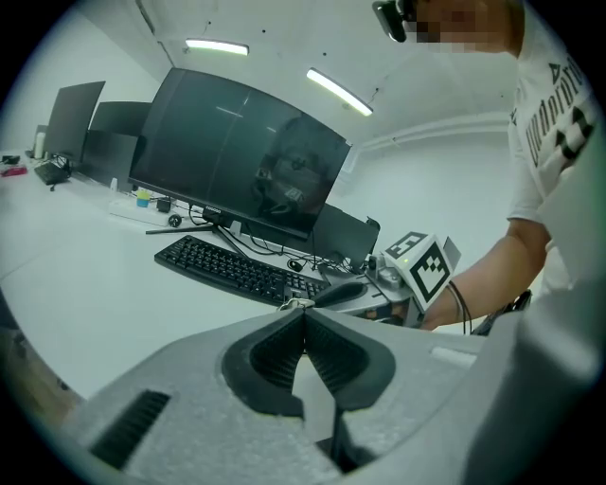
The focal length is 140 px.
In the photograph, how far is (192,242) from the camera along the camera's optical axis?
0.319 meters

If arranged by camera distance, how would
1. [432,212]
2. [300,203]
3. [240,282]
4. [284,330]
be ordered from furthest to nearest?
[432,212], [300,203], [240,282], [284,330]

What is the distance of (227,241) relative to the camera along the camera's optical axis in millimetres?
433

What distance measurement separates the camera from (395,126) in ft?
7.248

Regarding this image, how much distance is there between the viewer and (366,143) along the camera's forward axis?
2844mm

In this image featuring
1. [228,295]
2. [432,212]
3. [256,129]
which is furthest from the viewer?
[432,212]

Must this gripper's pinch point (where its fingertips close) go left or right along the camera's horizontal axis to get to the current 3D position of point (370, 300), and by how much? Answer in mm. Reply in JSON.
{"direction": "right", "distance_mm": 70}

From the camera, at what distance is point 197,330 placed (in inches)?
6.36

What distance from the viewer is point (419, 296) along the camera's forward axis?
4.90 inches

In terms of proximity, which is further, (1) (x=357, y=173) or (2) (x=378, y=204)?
(1) (x=357, y=173)

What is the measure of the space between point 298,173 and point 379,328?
1.365 feet

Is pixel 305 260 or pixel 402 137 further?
pixel 402 137

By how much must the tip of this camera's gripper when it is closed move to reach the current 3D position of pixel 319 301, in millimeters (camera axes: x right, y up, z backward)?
(15, -34, -81)

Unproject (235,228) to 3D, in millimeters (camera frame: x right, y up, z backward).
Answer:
(-269, 42, -535)

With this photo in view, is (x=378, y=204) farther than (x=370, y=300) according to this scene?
Yes

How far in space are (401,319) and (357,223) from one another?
568mm

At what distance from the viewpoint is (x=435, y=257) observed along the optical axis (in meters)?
0.129

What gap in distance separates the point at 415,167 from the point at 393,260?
114.32 inches

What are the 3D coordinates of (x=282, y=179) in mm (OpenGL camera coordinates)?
(-59, 173, -393)

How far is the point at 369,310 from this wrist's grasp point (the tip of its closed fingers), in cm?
8.1

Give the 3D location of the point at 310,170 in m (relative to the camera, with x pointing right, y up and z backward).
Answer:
(0.021, 0.205, -0.405)

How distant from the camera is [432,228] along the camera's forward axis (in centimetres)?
161.2

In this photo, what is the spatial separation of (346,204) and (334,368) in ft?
12.352

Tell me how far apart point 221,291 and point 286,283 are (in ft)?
0.510

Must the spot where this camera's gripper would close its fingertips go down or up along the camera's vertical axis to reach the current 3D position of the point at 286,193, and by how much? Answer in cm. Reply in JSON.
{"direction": "up", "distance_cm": 18.9}

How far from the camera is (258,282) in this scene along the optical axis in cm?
30.6

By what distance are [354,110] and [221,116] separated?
348.0 cm
